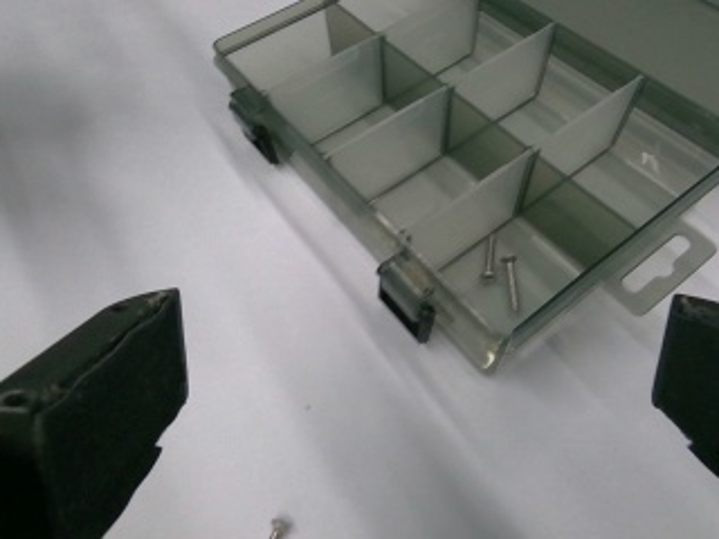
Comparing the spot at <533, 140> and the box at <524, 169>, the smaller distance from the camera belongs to the box at <524, 169>.
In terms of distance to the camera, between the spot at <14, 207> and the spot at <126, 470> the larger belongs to the spot at <14, 207>.
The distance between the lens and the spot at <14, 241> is 0.238 metres.
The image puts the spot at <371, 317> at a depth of 0.198 metres.
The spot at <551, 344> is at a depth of 0.185 metres.
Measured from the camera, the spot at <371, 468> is 0.169 metres away.
